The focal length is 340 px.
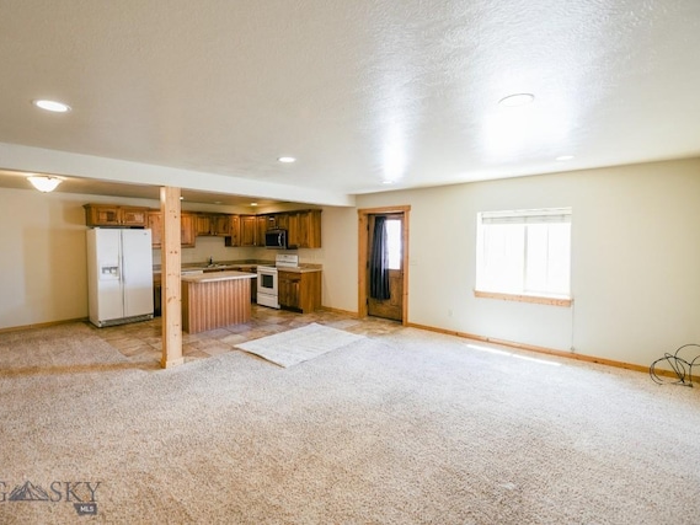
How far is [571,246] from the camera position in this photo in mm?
4430

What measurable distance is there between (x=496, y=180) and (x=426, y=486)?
421 cm

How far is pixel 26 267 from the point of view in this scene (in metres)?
5.74

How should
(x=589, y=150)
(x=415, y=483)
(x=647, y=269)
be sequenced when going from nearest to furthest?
(x=415, y=483), (x=589, y=150), (x=647, y=269)

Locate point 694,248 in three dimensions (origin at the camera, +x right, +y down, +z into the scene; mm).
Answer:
(3724, -148, 3717)

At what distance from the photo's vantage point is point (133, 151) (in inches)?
131

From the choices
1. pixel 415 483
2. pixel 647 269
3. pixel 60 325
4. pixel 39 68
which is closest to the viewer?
pixel 39 68

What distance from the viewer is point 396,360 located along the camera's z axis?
4.40 m

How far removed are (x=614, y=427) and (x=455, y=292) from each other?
2828mm

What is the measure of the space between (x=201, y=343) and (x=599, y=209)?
572 centimetres

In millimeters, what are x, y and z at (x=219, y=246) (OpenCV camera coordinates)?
(-3397, -419, 8759)

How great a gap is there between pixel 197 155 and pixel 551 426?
416 centimetres

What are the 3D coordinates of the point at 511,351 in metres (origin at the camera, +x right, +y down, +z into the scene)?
(2.26, 1.24, 4.79)

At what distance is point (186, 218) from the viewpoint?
761 centimetres

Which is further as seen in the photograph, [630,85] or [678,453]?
[678,453]

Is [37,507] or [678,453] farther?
[678,453]

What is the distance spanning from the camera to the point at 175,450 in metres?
2.49

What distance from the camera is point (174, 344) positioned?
4.15m

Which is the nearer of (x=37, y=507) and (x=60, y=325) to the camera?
(x=37, y=507)

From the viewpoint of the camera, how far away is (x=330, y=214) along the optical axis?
7323 millimetres

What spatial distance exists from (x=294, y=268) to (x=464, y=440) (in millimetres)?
5391

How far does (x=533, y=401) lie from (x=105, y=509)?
3470mm

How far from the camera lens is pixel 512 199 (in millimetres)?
4875
